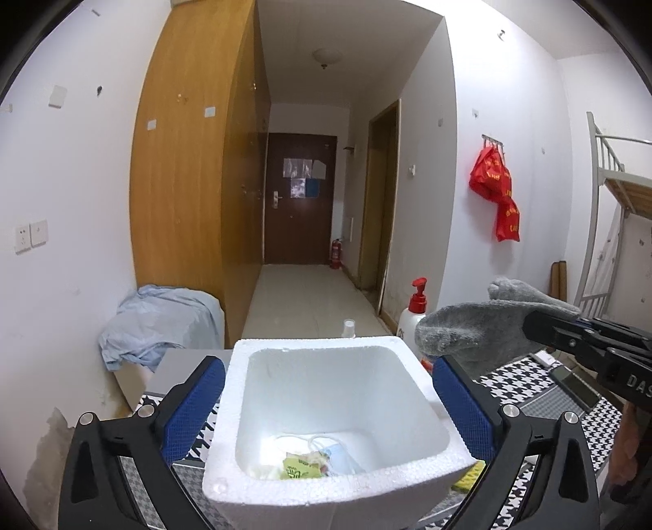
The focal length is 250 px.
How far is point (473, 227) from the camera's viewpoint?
132.4cm

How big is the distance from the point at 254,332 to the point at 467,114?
219.4cm

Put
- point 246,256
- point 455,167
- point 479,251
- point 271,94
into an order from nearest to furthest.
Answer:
point 455,167, point 479,251, point 246,256, point 271,94

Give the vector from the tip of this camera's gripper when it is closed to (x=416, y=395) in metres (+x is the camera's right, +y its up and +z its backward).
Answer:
(0.077, -0.062, -0.063)

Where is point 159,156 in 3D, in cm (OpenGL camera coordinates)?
(-90.9, 68.8, -100.4)

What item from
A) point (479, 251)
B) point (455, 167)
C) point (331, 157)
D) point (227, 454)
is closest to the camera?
point (227, 454)

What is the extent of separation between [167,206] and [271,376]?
4.224ft

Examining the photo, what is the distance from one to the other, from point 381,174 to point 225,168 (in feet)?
6.322

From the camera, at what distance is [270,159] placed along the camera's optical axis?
3.348m

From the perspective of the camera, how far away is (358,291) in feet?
9.768

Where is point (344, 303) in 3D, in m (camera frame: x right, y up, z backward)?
(0.171, -0.207, -2.628)

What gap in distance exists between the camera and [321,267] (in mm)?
3884

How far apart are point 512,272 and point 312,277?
2.443 meters

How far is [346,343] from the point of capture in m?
0.260

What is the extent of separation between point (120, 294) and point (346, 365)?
4.522ft

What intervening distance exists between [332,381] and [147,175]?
144.0cm

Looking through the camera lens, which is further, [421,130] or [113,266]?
[421,130]

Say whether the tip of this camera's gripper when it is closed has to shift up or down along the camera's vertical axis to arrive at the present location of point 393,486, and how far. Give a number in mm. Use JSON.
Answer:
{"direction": "down", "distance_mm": 81}

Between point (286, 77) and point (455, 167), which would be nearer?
point (455, 167)

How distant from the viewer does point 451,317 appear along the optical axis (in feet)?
0.506

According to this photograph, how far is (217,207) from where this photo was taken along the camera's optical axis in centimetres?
117.1

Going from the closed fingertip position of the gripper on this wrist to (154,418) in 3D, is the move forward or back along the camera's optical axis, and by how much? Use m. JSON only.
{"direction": "back", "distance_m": 0.071}

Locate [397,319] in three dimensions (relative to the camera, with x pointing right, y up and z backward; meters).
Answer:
(0.578, -0.296, -2.017)

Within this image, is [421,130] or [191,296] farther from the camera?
[421,130]

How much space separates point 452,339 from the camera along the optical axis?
0.144m

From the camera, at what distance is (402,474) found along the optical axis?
0.113 meters

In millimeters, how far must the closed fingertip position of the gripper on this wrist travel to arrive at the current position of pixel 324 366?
134
